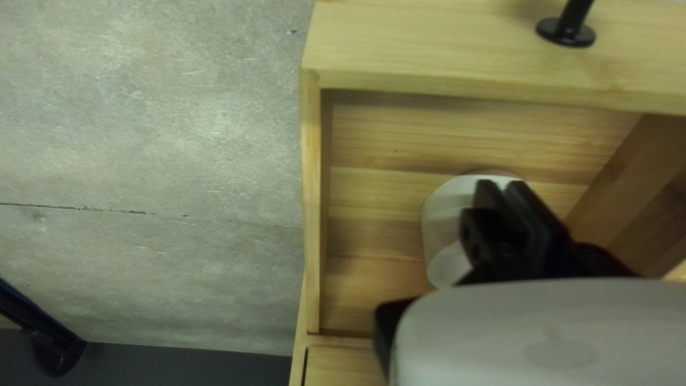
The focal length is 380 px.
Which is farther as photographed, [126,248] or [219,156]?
[126,248]

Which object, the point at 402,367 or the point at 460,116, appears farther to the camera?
the point at 460,116

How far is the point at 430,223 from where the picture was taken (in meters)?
0.21

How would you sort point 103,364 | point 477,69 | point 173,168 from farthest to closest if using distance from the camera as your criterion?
point 103,364
point 173,168
point 477,69

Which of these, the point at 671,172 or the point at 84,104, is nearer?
the point at 671,172

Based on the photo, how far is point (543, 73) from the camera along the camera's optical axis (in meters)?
0.10

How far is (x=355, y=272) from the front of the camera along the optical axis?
256 millimetres

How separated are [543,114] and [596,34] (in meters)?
0.06

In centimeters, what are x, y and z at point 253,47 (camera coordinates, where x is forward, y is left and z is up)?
(16.7, 3.9, 6.4)

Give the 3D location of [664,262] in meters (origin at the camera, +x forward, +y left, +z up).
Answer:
(0.158, -0.132, -0.029)

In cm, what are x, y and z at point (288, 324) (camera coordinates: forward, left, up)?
(42.1, 6.0, -14.5)

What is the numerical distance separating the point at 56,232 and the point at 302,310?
0.22m

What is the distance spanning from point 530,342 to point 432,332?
17 millimetres

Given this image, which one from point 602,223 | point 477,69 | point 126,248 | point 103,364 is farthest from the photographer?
point 103,364

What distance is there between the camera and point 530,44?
0.11m

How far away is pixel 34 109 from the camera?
0.662 feet

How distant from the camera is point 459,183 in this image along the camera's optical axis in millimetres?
205

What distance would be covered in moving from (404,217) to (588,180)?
0.10m

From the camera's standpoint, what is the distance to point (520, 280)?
0.10 meters

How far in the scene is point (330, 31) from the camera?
0.359 ft

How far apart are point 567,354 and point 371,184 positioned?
0.512ft

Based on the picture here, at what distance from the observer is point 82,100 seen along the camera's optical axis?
196 mm

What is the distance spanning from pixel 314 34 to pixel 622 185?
0.546ft
